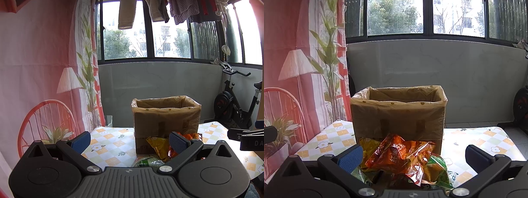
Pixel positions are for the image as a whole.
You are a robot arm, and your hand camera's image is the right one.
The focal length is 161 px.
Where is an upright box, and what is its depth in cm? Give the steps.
Pixel: (398, 115)
Edges: (350, 107), (444, 120)
Span in pixels = √((444 - 350)² + (120 - 107)²) = 95 px
Actual span ≈ 29.5 cm
Depth = focal length × actual span / span in pixels = 161 × 29.5 / 95 = 50.0 cm
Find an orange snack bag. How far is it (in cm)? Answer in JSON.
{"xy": [401, 156], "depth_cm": 34.5}
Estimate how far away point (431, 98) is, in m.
0.648
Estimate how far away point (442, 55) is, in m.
1.664
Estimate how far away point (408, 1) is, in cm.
158.4
